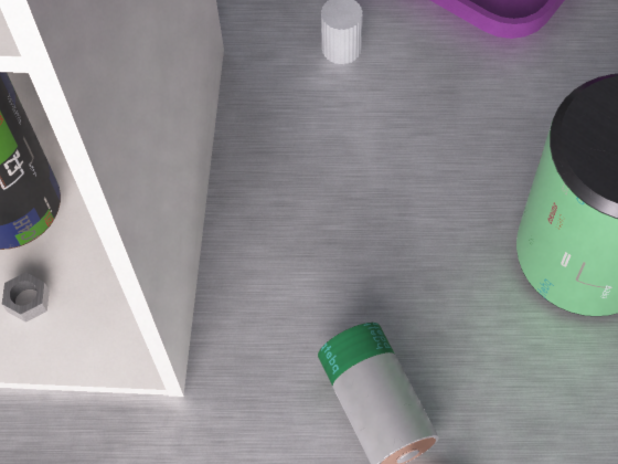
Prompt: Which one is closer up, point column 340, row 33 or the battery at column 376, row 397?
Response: the battery at column 376, row 397

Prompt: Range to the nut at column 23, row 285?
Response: 0.552 meters

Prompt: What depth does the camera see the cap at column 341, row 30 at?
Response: 0.595 meters

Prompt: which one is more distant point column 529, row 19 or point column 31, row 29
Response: point column 529, row 19

